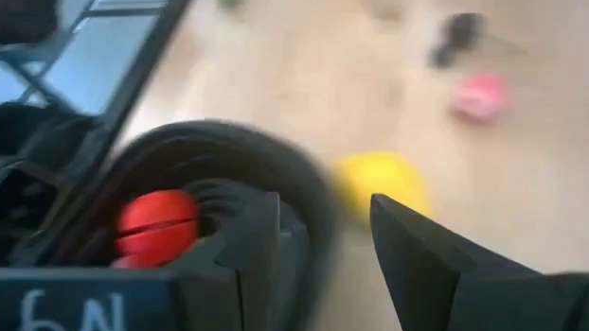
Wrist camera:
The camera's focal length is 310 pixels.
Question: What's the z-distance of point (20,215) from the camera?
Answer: about 8.3 in

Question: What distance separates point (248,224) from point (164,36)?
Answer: about 12.7 in

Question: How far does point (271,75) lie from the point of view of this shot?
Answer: about 10.7 in

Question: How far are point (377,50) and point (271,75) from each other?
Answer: about 3.7 in

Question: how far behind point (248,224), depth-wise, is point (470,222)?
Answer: about 4.0 in

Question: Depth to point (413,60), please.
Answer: about 9.7 in

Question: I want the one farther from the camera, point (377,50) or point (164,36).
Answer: point (164,36)

